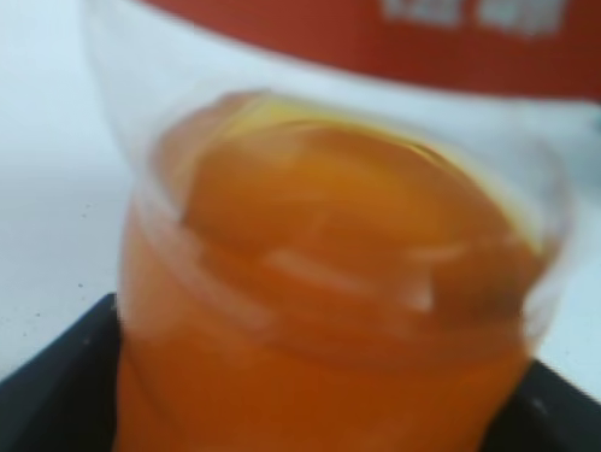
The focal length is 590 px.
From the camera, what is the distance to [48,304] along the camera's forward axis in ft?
0.565

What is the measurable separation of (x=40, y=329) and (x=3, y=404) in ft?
0.333

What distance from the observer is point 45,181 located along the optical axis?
0.687ft

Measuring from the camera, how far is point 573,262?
8.42 inches

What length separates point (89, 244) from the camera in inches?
7.50

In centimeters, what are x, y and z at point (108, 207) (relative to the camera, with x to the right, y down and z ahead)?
(-6.6, -0.6, 20.2)

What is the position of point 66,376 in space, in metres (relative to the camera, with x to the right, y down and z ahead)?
(-0.031, 0.020, 0.079)

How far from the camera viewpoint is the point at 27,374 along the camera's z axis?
0.079m

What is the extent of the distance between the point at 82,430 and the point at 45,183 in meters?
0.146

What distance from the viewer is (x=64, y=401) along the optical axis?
0.077m

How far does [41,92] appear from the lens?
0.245m

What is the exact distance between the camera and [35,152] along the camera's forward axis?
220 millimetres

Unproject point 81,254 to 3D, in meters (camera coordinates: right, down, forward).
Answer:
(-0.070, 0.009, 0.187)

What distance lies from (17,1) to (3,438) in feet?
0.917

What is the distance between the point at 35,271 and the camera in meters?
0.180

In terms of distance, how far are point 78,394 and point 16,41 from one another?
0.776 ft
